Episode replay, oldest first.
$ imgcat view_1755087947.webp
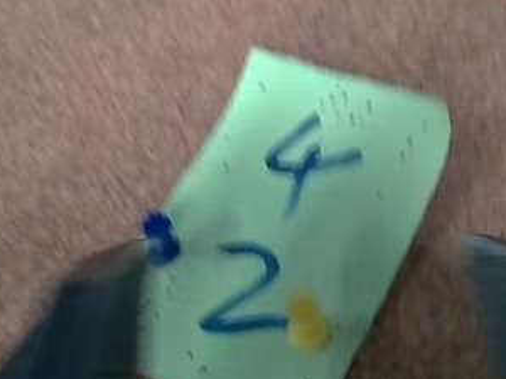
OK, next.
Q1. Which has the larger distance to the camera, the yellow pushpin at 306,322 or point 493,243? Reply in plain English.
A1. The yellow pushpin at 306,322 is deeper.

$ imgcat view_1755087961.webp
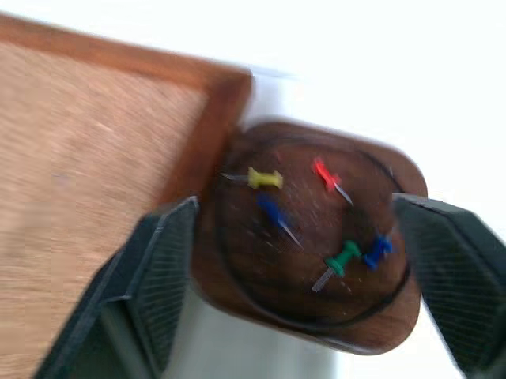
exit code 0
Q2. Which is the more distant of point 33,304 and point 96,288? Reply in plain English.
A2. That would be point 33,304.

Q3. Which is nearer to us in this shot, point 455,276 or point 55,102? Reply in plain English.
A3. Pretty sure it's point 455,276.

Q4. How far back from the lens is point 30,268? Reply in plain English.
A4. Roughly 0.124 metres.

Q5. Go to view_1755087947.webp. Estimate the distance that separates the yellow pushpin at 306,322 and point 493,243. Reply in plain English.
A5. About 0.042 metres.

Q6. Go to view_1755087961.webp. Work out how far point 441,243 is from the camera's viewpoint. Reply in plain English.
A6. It's roughly 0.075 metres from the lens.

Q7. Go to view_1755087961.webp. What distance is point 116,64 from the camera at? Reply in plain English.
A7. Somewhere near 0.173 metres.

